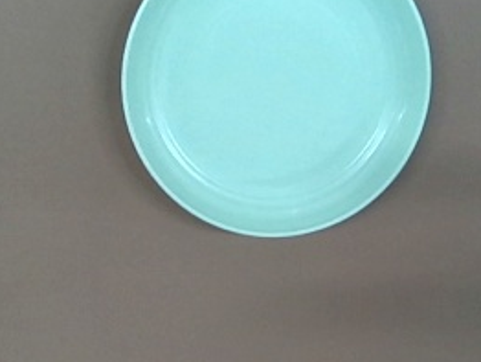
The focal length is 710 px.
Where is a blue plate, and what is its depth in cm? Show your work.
Location: (279, 65)
Opposite edges: (122, 79), (430, 79)
Apparent size = 430 − 122 = 308 px
Actual size ≈ 19.7 cm
Distance = focal length × actual size ÷ apparent size = 710 × 19.7 ÷ 308 = 45.4 cm
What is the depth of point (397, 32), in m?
0.45
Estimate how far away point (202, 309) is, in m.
0.53
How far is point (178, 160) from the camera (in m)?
0.48
